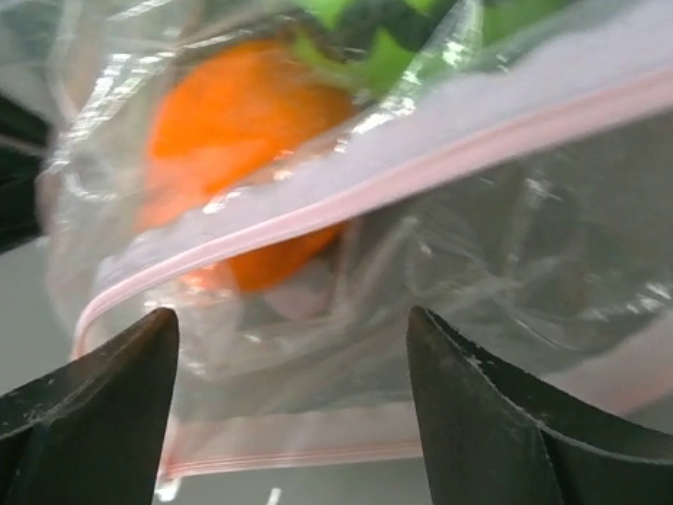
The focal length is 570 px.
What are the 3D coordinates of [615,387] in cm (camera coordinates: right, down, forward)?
(7.6, 3.7, 16.0)

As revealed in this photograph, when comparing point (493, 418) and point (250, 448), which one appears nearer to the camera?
point (493, 418)

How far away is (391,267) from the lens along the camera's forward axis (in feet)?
0.659

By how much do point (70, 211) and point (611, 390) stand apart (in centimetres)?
18.0

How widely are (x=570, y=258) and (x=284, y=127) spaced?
0.307 feet

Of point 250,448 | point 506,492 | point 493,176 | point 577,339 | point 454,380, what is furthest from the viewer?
point 250,448

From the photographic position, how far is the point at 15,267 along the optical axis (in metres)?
0.325

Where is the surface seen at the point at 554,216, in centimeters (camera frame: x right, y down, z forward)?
(6.7, -1.1, 17.8)

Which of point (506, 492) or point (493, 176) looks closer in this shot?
point (506, 492)

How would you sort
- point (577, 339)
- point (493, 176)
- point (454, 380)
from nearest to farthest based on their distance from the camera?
point (454, 380)
point (577, 339)
point (493, 176)

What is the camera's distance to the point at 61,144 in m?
0.184

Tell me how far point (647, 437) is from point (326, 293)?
0.460 ft

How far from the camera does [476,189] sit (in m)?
0.192

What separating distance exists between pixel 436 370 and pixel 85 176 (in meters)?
0.137

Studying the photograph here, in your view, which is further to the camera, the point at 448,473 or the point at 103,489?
the point at 448,473

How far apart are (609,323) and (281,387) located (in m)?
0.113

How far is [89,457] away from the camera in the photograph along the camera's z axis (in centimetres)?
8.4

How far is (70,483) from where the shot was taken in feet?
0.255

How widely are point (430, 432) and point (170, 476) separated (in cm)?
14.4

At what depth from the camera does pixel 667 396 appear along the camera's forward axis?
153 mm

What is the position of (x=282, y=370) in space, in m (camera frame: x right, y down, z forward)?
(-0.020, 0.044, 0.211)

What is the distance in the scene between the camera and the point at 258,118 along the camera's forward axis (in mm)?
169

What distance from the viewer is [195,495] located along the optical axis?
8.87 inches
